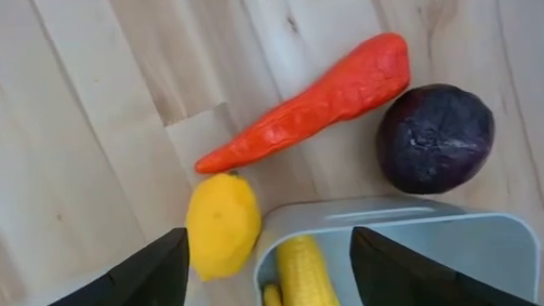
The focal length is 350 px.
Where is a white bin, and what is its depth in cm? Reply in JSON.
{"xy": [493, 231], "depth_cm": 17.7}
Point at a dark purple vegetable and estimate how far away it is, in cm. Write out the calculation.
Pixel: (434, 138)
Opposite edges: (435, 84), (435, 194)
Size in the image = 194 - 84 = 110 px
Actual size ≈ 6.1 cm
Distance = focal length * actual size / size in the image = 350 * 6.1 / 110 = 19.4 cm
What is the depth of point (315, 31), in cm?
22.5
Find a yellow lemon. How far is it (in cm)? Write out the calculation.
Pixel: (224, 223)
Opposite edges: (219, 173), (228, 275)
Size in the image = sqrt((228 - 219)^2 + (275 - 173)^2) = 102 px
Actual size ≈ 6.2 cm
Distance = focal length * actual size / size in the image = 350 * 6.2 / 102 = 21.3 cm
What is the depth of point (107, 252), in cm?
24.6
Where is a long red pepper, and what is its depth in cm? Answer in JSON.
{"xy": [308, 102], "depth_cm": 20.4}
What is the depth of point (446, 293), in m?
0.065
